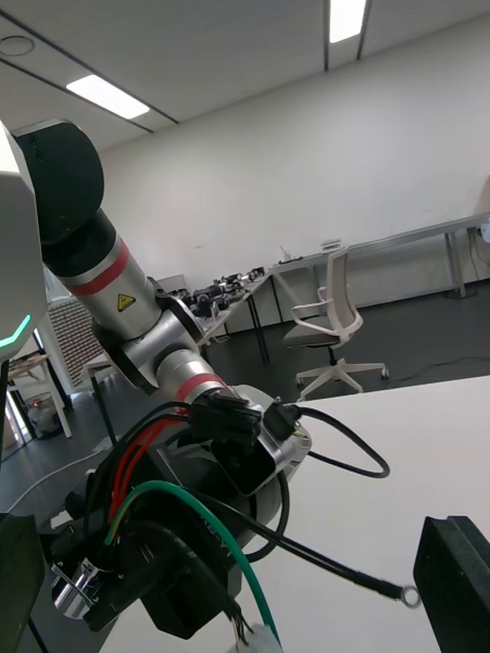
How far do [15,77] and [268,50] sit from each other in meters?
2.054

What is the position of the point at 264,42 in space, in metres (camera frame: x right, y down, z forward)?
(0.162, -2.346, 3.475)

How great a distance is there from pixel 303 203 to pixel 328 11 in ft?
6.153

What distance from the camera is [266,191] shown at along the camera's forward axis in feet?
15.840

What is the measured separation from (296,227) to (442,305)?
5.821 ft

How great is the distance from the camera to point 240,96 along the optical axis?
451.7 centimetres

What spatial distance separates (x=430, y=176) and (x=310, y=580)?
4776 mm

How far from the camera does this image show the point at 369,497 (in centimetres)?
71.5

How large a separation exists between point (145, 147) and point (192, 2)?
2.443 m

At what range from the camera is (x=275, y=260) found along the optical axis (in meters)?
4.973

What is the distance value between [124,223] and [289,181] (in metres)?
2.042

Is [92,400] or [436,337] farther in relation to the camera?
[92,400]

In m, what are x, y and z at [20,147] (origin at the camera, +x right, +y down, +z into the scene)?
(-0.162, -0.130, 0.300)

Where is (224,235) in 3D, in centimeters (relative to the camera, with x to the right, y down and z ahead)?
(-24.4, -107.3, 500.9)

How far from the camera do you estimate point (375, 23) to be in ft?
12.226

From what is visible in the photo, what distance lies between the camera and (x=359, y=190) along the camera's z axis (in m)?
4.671

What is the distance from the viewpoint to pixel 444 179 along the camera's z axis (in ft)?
14.791

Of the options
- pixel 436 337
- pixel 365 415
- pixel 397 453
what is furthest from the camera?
pixel 436 337

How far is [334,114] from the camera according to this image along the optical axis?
455.2 centimetres

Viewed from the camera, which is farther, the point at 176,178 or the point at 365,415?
the point at 176,178

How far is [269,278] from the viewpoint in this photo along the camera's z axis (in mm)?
4989

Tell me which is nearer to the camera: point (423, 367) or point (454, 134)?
point (423, 367)

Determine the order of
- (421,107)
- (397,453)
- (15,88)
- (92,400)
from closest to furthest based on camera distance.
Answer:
(397,453), (15,88), (92,400), (421,107)
